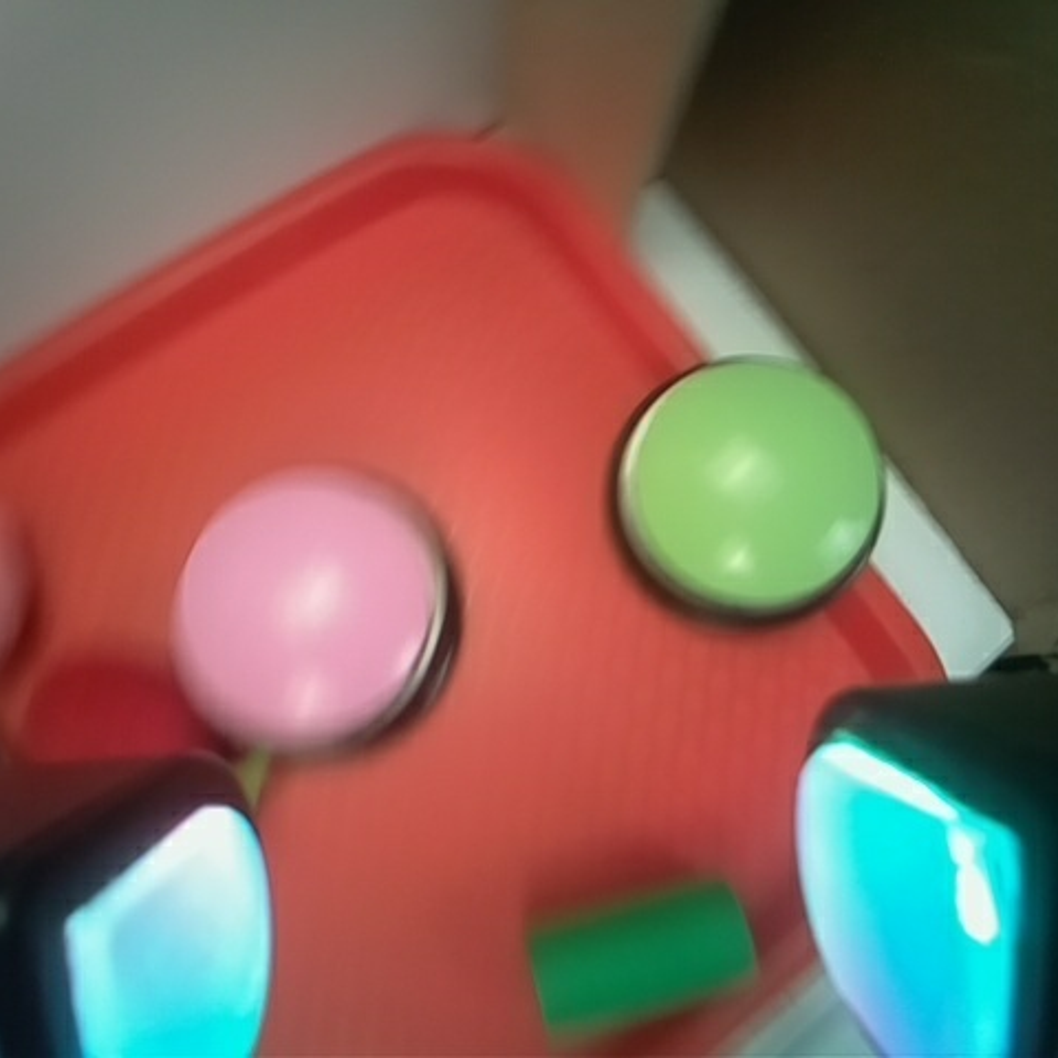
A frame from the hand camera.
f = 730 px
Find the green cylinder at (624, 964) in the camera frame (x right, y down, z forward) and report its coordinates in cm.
2.3, 11.7, 19.6

